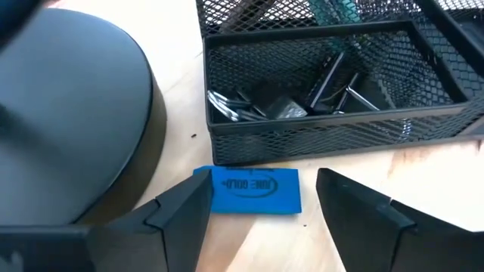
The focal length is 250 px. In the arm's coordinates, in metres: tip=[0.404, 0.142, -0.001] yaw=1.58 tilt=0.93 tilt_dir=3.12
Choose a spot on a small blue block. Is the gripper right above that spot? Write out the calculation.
Small blue block: pixel (252, 190)
Spot straight below the gripper: (266, 181)
Offset right in the picture ≈ -0.006 m
Offset up in the picture ≈ -0.005 m
Picture right, in the arm's axes = (cos(yaw), sin(yaw)) = (cos(1.58), sin(1.58)) = (-0.009, 1.000)
Picture up, in the arm's axes = (-sin(yaw), cos(yaw)) = (-1.000, -0.009)
Move = offset right * picture right + offset up * picture up = -0.006 * (-0.009, 1.000) + (-0.005) * (-1.000, -0.009) = (0.005, -0.006) m
Target = tip + move = (0.404, 0.142) + (0.005, -0.006) = (0.409, 0.136) m
Distance to move = sqrt(0.005^2 + (-0.006)^2) = 0.008 m
Lined up (within 0.02 m)? 0.008 < 0.02, so yes
